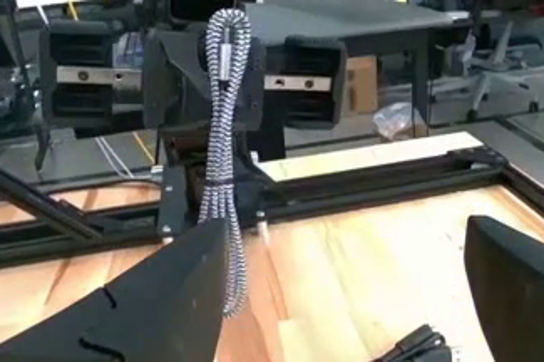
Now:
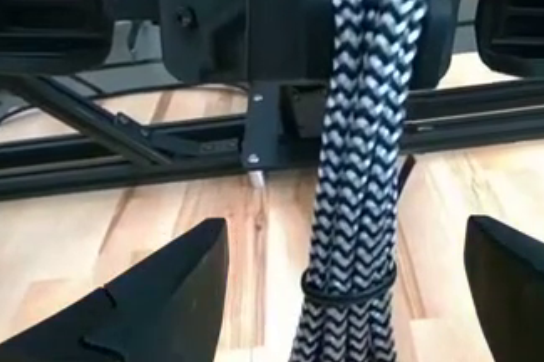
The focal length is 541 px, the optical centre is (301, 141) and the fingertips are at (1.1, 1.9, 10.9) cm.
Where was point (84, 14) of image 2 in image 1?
[99, 101]
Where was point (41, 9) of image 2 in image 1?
[81, 98]
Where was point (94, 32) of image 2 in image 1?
[102, 109]
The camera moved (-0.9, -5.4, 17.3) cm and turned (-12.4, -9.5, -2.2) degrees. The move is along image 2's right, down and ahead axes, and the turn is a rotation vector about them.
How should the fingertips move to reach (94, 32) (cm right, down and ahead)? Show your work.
Match in image 1: (102, 109)
Lens distortion: small
With the camera's turn undone = (102, 109) rotated by (12.4, 9.5, 2.2) degrees = (197, -14)
Parallax in x = 197 - 94 = 103 px
Pixels from centre = 197 - 301 = -104 px
Depth = (focal length * move right - pixels from centre * move ahead) / parallax = (541 * (-0.9) - (-104) * 17.3) / 103 = (-486.9 - (-1799.2)) / 103 = 1312.3 / 103 = 12.7 cm
Right of the camera = (x - centre x) * depth / focal length = (94 - 301) * 12.7 / 541 = -4.9 cm
Down from the camera = (y - centre y) * depth / focal length = (32 - 141) * 12.7 / 541 = -2.6 cm
Offset = (right, down, depth) - fingertips = (-4.9, -2.6, 12.7) - (1.1, 1.9, 10.9) = (-6.0, -4.5, 1.8) cm
Between the fingers? no
